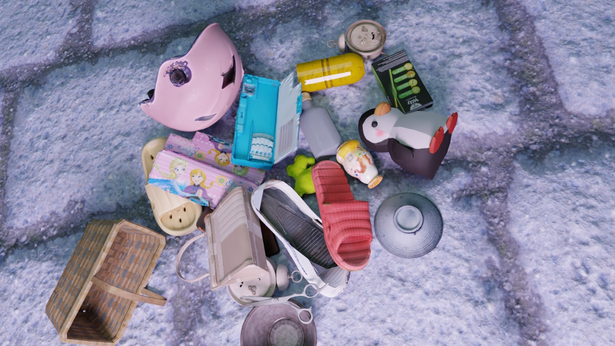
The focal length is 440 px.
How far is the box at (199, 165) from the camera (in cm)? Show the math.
Endpoints: (159, 152), (254, 189)
Physical span ≈ 21.9 cm
Span in pixels = sqrt((254 - 159)^2 + (189 - 152)^2) = 102 px
Depth = focal length * physical span / span in pixels = 440 * 21.9 / 102 = 94.5 cm
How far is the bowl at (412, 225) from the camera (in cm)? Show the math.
Endpoints: (373, 225), (443, 225)
Physical span ≈ 13.7 cm
Span in pixels = 443 - 373 = 70 px
Depth = focal length * physical span / span in pixels = 440 * 13.7 / 70 = 86.1 cm
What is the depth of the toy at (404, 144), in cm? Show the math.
Endpoints: (359, 119), (448, 147)
Physical span ≈ 19.4 cm
Span in pixels = sqrt((448 - 359)^2 + (147 - 119)^2) = 93 px
Depth = focal length * physical span / span in pixels = 440 * 19.4 / 93 = 91.8 cm
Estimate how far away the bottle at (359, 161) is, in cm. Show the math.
Endpoints: (340, 144), (379, 183)
Physical span ≈ 11.5 cm
Span in pixels = sqrt((379 - 340)^2 + (183 - 144)^2) = 55 px
Depth = focal length * physical span / span in pixels = 440 * 11.5 / 55 = 92.0 cm
